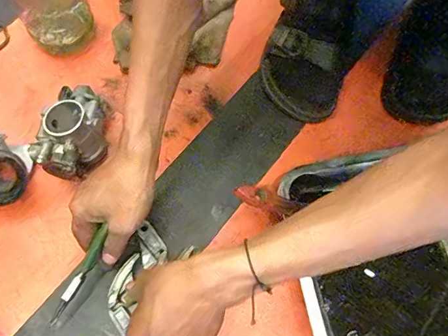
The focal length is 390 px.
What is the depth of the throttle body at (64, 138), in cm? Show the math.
Edges: (67, 86), (67, 180)
Actual span ≈ 10.7 cm
Span in pixels = 180 − 86 = 94 px
Depth = focal length × actual span ÷ span in pixels = 390 × 10.7 ÷ 94 = 44.4 cm
